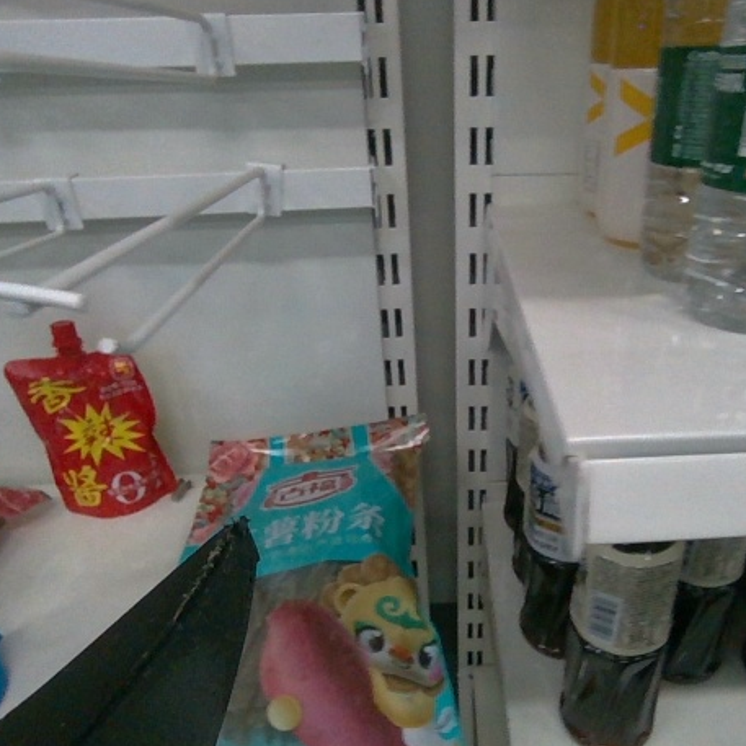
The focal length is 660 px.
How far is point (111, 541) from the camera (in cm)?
54.7
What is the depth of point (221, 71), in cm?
43.0
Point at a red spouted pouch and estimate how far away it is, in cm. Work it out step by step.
Location: (85, 402)
Edge pixels: (51, 326), (136, 510)
Apparent size = sqrt((136 - 51)**2 + (510 - 326)**2) = 203 px
Actual size ~ 17.3 cm
Distance from the camera = focal length * actual size / apparent size = 660 * 17.3 / 203 = 56.2 cm
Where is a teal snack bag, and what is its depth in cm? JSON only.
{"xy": [343, 696], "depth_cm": 36.2}
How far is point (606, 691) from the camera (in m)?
0.403
